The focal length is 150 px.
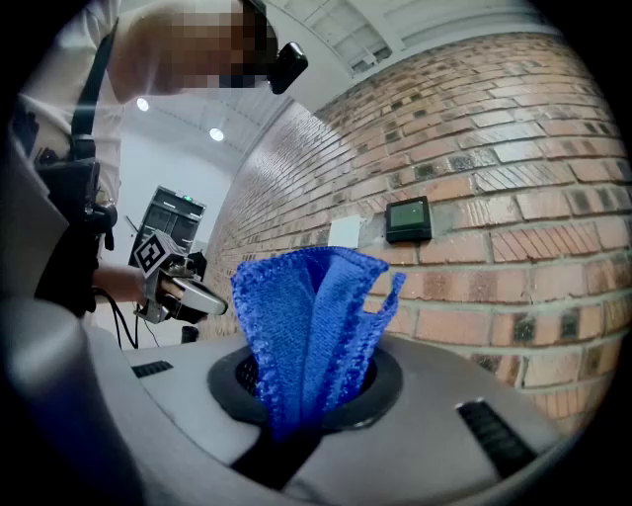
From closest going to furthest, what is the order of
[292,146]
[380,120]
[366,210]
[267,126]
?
[366,210]
[380,120]
[292,146]
[267,126]

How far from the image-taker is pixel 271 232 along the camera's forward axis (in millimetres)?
726

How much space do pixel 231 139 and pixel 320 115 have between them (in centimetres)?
417.3

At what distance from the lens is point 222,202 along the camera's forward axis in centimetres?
371.2

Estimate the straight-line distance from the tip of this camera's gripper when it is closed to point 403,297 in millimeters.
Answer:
220

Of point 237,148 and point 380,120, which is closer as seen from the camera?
point 380,120

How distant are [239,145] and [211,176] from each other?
120.5 cm

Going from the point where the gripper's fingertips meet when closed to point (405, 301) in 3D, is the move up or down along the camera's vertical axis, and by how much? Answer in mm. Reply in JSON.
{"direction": "down", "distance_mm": 43}

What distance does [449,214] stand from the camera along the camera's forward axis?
0.22 metres

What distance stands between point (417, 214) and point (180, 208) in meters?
4.88

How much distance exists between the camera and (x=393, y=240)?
281 millimetres

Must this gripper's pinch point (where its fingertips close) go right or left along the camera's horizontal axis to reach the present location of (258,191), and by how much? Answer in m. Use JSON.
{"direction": "left", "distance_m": 0.487}

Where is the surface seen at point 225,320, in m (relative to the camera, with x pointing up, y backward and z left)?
(-0.490, -0.873, 0.616)

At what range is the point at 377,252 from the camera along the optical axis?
1.015 ft

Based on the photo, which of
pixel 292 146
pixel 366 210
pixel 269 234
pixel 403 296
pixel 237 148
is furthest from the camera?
pixel 237 148

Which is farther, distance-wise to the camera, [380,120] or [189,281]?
[380,120]

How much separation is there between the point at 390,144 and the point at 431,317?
17.88 inches

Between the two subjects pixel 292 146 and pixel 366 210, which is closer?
pixel 366 210

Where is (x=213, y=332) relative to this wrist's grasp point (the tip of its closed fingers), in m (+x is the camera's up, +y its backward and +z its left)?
(-0.673, -0.942, 0.878)

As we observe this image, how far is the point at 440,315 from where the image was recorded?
7.46 inches

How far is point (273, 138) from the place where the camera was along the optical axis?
1.73 metres

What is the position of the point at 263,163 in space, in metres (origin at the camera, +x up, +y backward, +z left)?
(0.960, -1.488, 0.588)

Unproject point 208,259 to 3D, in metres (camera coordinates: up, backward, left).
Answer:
(-0.198, -2.511, 2.056)

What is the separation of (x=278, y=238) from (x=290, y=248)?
12.1cm

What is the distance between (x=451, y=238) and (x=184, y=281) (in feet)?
1.55

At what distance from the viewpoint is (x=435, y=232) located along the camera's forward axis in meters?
0.23

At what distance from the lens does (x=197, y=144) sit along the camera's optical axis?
3.17 metres
